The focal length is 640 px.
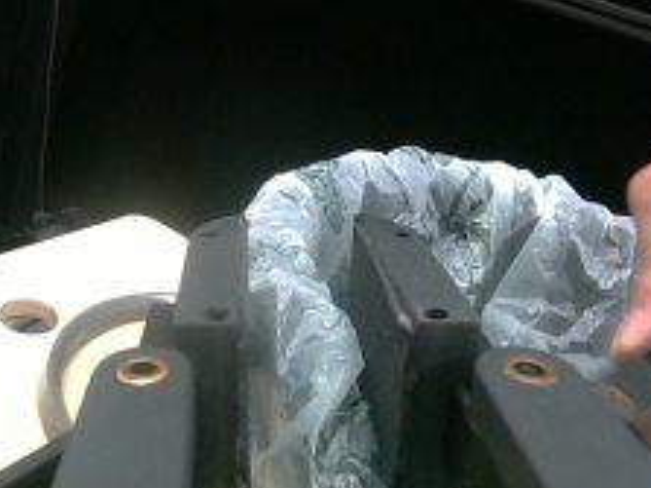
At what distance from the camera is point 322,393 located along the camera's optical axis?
0.085 meters

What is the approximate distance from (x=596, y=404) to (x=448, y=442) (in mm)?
21

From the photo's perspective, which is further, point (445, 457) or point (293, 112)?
point (293, 112)

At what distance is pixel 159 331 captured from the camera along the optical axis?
0.085 meters

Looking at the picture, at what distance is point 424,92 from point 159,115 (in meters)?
0.634

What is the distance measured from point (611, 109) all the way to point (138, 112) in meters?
1.007

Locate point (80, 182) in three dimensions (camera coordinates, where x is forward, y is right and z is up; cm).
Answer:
(161.7, -65.4, 16.3)

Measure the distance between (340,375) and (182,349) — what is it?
0.074 feet

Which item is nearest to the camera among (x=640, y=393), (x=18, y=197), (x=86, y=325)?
(x=640, y=393)

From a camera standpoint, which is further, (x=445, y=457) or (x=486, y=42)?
(x=486, y=42)

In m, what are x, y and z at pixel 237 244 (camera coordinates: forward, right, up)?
(0.105, -0.015, 0.000)

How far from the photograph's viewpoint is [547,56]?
1.139 m

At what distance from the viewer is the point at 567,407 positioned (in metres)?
0.068

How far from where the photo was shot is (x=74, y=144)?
5.198 ft

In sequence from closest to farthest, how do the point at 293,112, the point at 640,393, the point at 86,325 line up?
the point at 640,393
the point at 86,325
the point at 293,112

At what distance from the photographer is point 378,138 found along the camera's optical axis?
1295 mm

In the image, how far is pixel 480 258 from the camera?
0.586 feet

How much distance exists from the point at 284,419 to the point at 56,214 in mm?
1746

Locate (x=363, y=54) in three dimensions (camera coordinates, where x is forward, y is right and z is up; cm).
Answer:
(126.0, 7.1, 37.4)

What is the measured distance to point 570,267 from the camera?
18.2 cm

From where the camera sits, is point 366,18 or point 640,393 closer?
point 640,393

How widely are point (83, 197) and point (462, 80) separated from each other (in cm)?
101.2

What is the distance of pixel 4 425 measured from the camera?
0.393 meters
